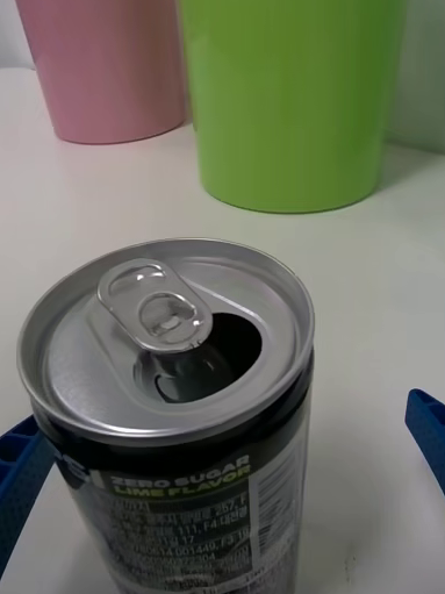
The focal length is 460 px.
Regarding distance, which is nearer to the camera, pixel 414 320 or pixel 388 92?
pixel 414 320

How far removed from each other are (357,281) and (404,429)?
3.85 inches

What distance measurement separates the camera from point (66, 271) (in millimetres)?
282

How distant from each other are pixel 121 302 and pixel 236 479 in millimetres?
38

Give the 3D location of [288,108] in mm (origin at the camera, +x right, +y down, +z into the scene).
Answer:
(41, -116, 276)

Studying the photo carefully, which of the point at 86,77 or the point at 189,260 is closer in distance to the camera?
the point at 189,260

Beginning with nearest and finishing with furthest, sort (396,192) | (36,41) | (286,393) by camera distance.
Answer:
(286,393) < (396,192) < (36,41)

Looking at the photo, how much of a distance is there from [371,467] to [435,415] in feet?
0.165

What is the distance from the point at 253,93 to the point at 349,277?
0.126 meters

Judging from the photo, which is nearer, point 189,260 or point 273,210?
point 189,260

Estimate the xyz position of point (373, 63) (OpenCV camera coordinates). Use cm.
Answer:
(9.2, -14.2, 26.8)

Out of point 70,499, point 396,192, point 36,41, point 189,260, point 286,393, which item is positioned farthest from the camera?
point 36,41

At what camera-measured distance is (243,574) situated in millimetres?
95

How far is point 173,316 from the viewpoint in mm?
85

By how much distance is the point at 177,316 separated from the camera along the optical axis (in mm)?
85

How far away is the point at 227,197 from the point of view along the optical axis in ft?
1.093

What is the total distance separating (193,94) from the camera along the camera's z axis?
31.5 centimetres

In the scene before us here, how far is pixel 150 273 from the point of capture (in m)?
0.094

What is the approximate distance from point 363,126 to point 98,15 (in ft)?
0.848

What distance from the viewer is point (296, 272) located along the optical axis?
0.874 feet

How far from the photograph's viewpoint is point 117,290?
9.0 centimetres

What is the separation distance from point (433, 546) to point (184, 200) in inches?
10.75

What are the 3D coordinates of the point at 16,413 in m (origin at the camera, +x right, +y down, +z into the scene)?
(-0.088, 0.050, 0.198)
